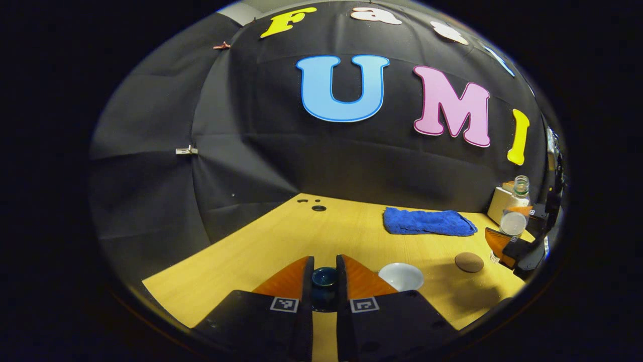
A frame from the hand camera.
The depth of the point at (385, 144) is 50.9 cm.
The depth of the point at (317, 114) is 51.7 cm.
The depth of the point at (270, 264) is 27.4 cm.
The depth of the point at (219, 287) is 17.8 cm.
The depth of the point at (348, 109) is 48.4 cm.
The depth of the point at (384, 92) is 42.6 cm.
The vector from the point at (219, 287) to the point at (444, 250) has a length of 52.1 cm.
